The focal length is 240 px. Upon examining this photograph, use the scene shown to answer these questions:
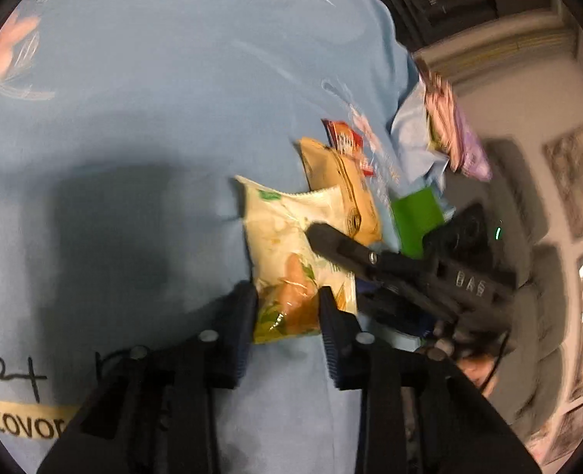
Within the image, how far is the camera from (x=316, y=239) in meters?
0.132

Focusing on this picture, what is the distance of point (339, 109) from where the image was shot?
325mm

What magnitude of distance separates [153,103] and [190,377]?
0.429 feet

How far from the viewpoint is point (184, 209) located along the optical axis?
0.329 feet

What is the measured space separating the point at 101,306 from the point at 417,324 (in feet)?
0.640

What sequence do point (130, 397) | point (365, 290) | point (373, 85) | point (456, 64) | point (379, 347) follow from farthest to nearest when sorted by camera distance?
point (456, 64) > point (373, 85) > point (365, 290) > point (379, 347) > point (130, 397)

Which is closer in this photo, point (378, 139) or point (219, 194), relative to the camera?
point (219, 194)

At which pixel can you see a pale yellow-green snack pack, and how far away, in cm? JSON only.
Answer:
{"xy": [285, 250], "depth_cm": 11.9}

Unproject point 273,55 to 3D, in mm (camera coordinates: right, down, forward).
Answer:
(-22, -222, 227)

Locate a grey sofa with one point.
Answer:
(522, 196)

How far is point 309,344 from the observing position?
13.0 centimetres

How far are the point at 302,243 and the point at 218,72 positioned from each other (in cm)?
14.6

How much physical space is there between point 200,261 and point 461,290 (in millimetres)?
125

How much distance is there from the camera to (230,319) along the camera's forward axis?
0.088 m

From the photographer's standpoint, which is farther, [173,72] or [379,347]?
[173,72]

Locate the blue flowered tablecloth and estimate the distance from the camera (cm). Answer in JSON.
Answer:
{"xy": [154, 95], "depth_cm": 10.0}

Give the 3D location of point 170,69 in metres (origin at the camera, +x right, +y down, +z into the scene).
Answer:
(-0.079, -0.110, 0.111)

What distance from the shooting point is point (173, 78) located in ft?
0.366

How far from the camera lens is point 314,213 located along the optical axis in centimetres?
14.1

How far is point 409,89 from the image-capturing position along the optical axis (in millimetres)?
520
